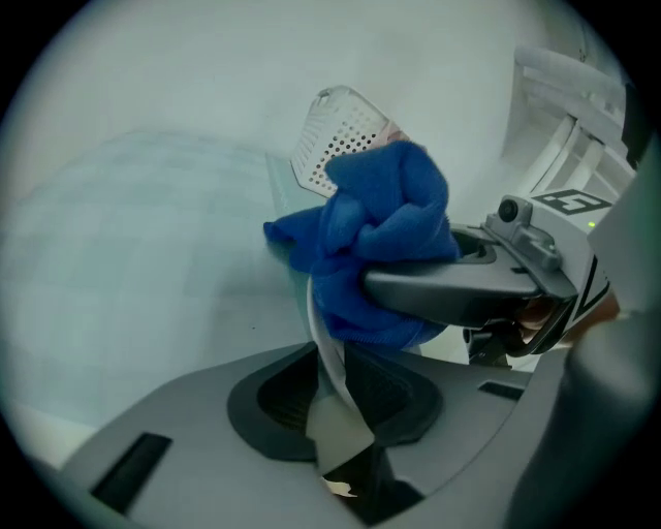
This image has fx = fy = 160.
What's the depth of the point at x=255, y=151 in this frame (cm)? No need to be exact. 33
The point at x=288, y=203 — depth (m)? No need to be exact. 0.23
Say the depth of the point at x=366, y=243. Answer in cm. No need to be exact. 7
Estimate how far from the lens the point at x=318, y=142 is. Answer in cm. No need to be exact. 25
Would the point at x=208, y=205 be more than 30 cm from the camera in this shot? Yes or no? no
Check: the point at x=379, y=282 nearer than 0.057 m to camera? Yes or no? no
